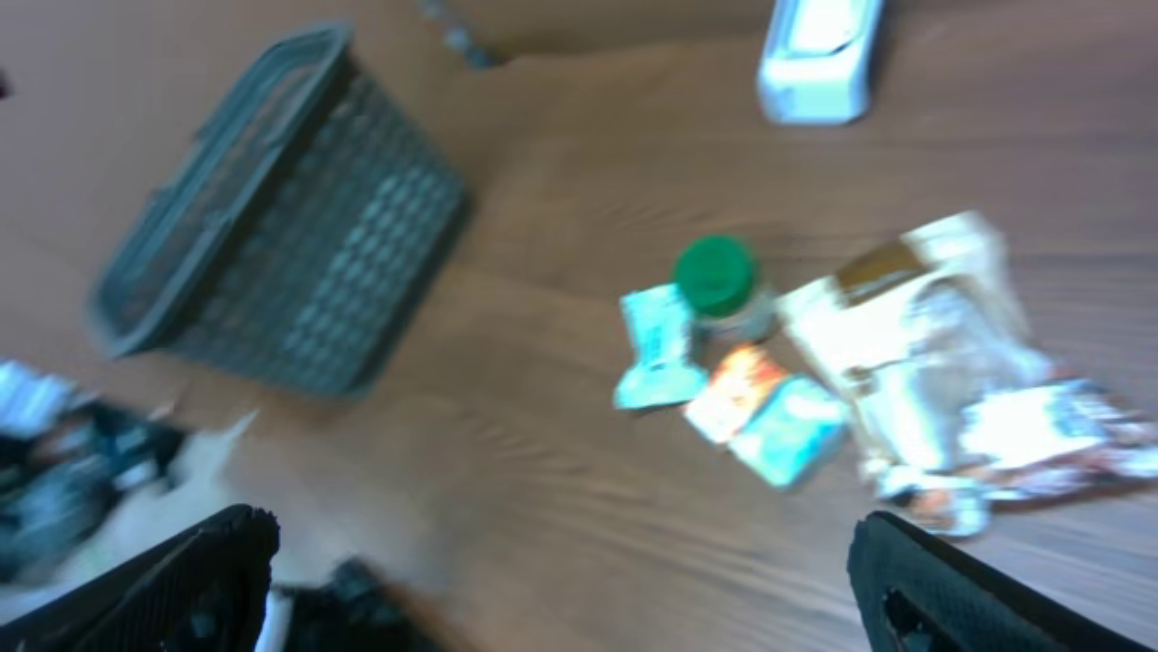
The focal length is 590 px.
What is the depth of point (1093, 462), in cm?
33.0
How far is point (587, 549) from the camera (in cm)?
51.0
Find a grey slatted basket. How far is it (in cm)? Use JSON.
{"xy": [272, 270], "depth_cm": 63.5}
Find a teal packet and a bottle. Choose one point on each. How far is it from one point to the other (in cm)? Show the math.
Teal packet: pixel (793, 431), depth ≈ 42.7 cm
Bottle: pixel (730, 297), depth ≈ 44.5 cm
Difference in the image plane ≈ 10.7 cm
Depth difference = 44.5 − 42.7 = 1.8 cm
Straight-line distance = √(difference in the image plane² + depth difference²) = √(10.7² + 1.8²) = 10.9 cm
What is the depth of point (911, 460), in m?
0.391
